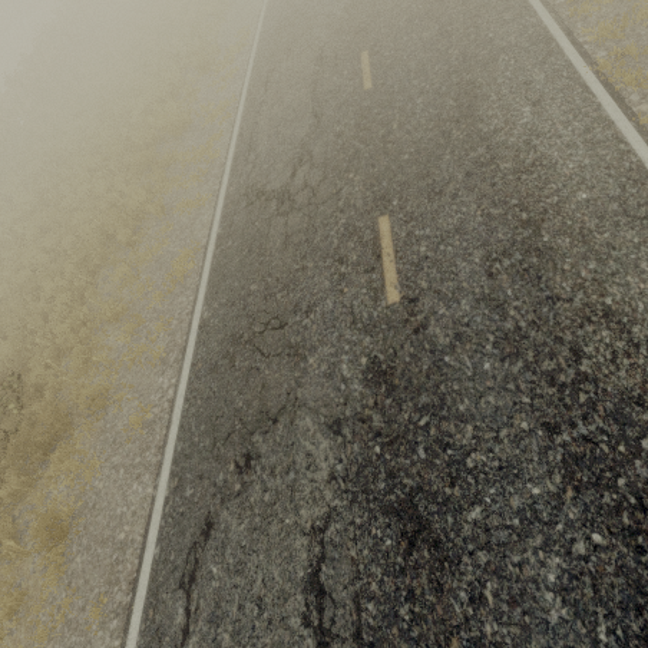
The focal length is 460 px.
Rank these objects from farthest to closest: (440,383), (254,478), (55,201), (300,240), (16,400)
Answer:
1. (55,201)
2. (16,400)
3. (300,240)
4. (254,478)
5. (440,383)

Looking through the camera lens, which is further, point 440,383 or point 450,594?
point 440,383

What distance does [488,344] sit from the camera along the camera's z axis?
549 cm

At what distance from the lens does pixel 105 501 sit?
7089 mm

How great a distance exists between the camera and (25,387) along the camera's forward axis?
9.26 meters

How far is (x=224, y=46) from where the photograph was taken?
630 inches

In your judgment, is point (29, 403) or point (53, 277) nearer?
point (29, 403)

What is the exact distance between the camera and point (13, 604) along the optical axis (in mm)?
6583

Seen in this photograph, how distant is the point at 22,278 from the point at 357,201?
32.5 feet

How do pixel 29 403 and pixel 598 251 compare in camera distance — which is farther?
pixel 29 403

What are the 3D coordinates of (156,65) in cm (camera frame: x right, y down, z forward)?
(-666, -1034, 1760)

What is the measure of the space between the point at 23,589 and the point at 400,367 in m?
6.34

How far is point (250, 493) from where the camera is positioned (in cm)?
584

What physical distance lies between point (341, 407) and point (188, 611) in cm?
286

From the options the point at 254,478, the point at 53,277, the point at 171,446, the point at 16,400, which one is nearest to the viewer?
the point at 254,478

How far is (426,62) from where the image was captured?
9324mm

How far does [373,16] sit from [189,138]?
5.99m

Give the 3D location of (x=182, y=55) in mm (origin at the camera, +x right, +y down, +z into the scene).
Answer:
(-5394, -10289, 16851)

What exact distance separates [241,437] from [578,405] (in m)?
4.10

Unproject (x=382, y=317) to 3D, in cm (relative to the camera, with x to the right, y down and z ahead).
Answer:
(80, -10, 634)

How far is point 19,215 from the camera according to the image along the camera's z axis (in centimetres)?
1447

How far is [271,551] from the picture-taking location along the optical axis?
17.5 feet

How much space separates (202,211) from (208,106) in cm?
517
